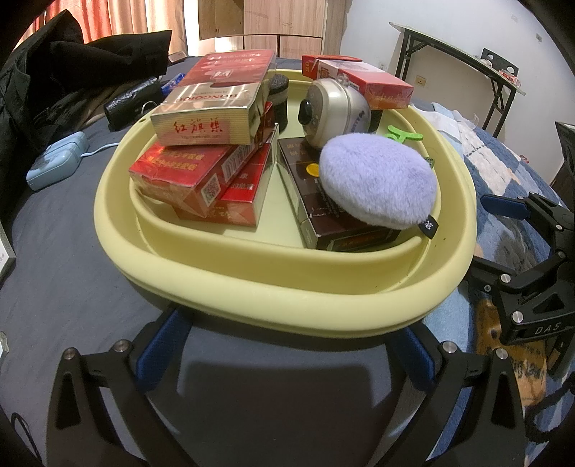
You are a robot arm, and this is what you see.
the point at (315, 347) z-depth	9.4 centimeters.
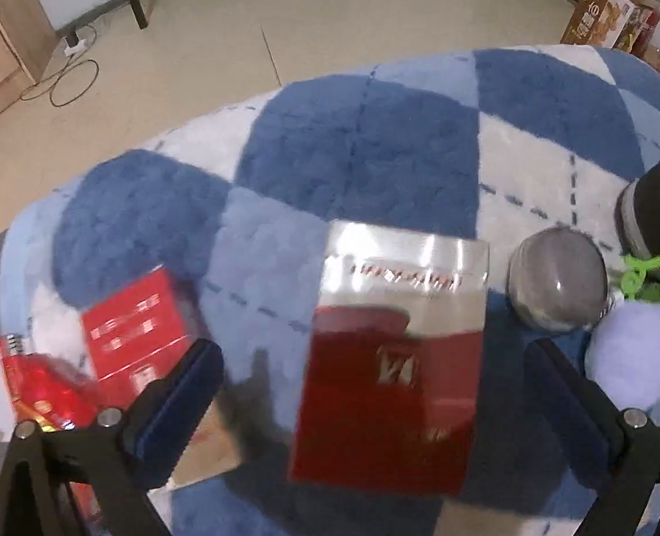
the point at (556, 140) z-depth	18.3 centimeters.
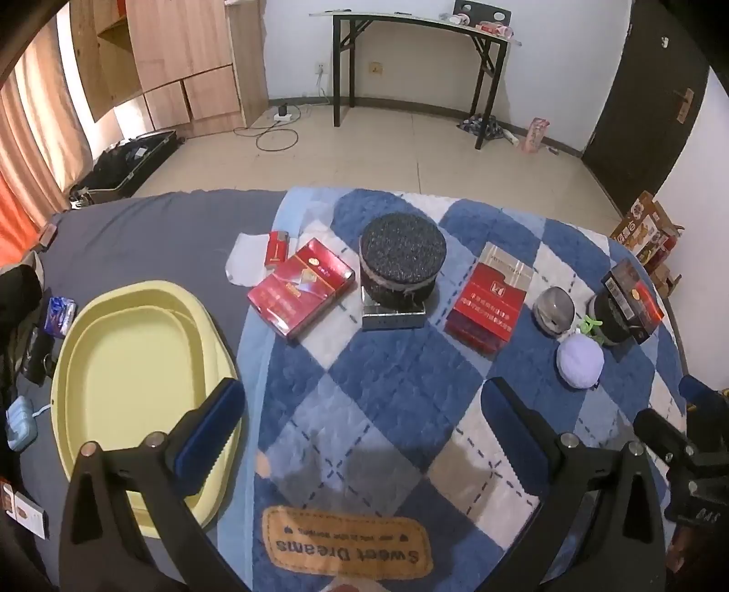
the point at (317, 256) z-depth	26.6 centimeters.
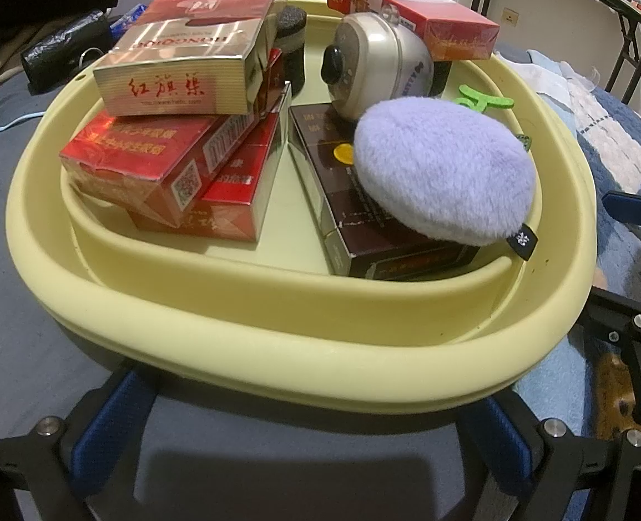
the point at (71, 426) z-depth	6.0 centimeters.
